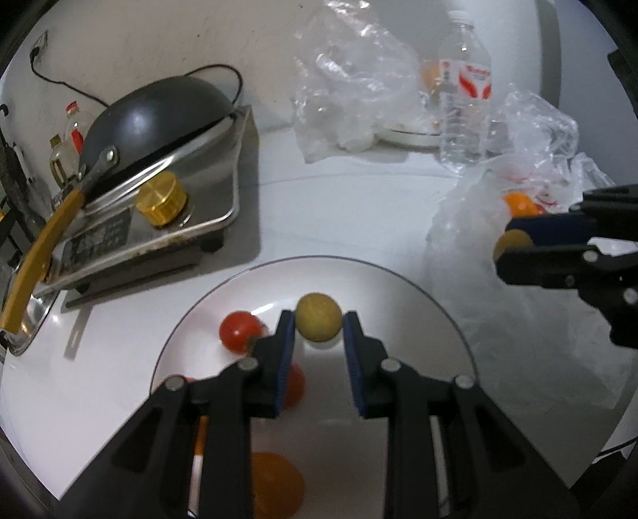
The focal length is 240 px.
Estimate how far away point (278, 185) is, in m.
0.303
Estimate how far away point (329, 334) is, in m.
0.113
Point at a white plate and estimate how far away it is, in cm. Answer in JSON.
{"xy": [431, 304], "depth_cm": 12.2}
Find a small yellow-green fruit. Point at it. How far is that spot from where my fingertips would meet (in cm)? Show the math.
Where the fingertips would meet: at (316, 321), depth ≈ 13.1 cm
Small yellow-green fruit: at (318, 322), depth ≈ 11.2 cm
Ahead = object depth − fingertip depth = 11.2 − 13.1 = -1.9 cm
Right of the fingertips ≈ 0.1 cm
Down from the fingertips ≈ -0.5 cm
Total distance = √(ahead² + right² + down²) = √((-1.9)² + 0.1² + (-0.5)²) = 2.0 cm
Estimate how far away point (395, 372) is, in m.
0.072
